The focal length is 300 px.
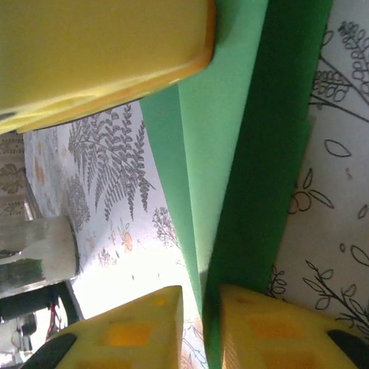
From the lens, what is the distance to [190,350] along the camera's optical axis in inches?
5.10

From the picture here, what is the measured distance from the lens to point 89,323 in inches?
2.67

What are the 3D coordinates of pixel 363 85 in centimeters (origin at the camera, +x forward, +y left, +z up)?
(5.8, -3.6, 2.0)

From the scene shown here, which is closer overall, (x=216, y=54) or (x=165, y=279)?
(x=216, y=54)

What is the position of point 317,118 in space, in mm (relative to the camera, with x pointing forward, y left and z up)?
(67, -31, 15)

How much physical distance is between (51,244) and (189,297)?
200 mm

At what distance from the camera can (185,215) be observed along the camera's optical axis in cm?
11.3

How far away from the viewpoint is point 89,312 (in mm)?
285

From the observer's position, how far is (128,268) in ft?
0.590

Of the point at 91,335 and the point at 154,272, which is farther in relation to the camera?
the point at 154,272

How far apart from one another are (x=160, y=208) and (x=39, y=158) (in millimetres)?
354

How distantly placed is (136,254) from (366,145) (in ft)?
0.442

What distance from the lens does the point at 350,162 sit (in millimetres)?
62

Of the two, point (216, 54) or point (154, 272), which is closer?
point (216, 54)

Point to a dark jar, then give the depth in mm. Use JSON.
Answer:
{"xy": [22, 262], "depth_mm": 268}

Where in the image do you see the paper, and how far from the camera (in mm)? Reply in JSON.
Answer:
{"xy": [256, 115], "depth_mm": 70}

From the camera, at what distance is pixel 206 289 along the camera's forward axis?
0.297ft

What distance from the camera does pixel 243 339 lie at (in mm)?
60

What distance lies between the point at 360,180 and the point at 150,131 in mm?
89
